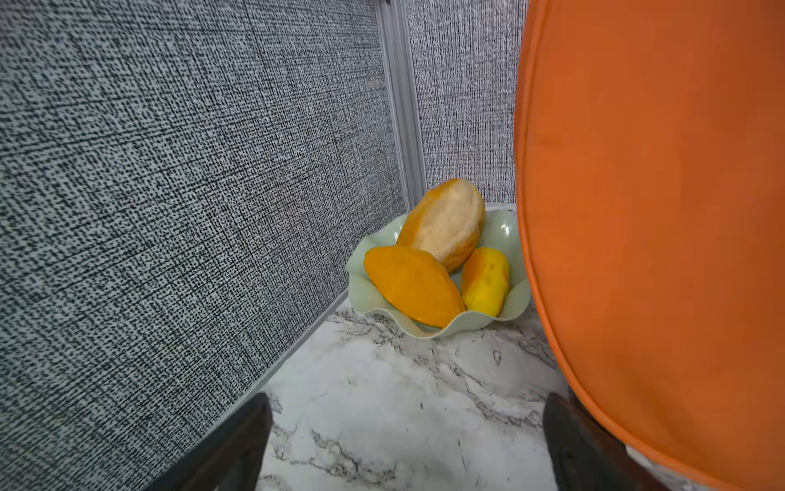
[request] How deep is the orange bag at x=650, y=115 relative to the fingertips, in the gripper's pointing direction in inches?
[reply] Approximately 1.6 in.
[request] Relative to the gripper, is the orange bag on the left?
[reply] no
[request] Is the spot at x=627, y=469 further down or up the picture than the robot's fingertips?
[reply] In the picture, the spot at x=627, y=469 appears further down.
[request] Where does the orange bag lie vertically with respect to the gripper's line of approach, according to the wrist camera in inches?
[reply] Looks like 3.3 in up.
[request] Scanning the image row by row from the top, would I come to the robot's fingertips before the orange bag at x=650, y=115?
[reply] No.
